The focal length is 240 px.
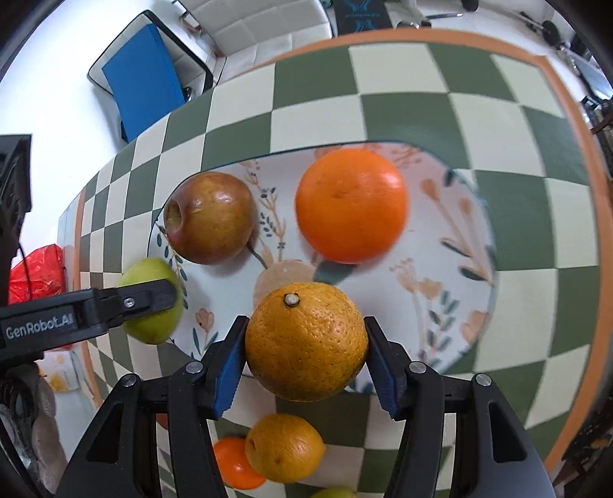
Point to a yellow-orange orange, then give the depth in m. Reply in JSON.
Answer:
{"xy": [305, 341], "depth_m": 0.081}

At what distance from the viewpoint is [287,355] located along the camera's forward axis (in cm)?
8.1

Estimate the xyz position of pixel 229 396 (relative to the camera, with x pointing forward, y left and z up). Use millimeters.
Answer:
(73, 27, -50)

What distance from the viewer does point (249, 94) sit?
194 mm

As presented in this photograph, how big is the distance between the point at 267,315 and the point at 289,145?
0.477ft

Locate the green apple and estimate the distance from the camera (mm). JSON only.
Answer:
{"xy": [151, 272], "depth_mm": 130}

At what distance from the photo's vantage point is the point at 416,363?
0.072m

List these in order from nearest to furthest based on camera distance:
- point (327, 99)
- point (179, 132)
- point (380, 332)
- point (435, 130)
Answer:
point (380, 332) < point (435, 130) < point (327, 99) < point (179, 132)

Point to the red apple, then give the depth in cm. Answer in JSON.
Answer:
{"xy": [211, 218], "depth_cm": 12.9}

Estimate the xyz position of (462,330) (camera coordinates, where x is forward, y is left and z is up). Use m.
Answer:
(0.113, -0.094, -0.042)

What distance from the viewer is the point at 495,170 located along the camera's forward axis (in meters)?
0.124

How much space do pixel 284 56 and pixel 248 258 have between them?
219 millimetres

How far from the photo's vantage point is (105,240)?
27.8 centimetres

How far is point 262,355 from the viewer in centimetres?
8.5

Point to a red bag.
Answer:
(36, 272)

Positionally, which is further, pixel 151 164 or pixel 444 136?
pixel 151 164

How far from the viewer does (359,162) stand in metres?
0.106

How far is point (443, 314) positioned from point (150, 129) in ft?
1.314

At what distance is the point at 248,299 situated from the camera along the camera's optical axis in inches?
6.95

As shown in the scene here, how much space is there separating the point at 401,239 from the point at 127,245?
31.8 cm

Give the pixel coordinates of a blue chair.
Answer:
(144, 77)

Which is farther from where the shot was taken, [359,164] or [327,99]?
[327,99]
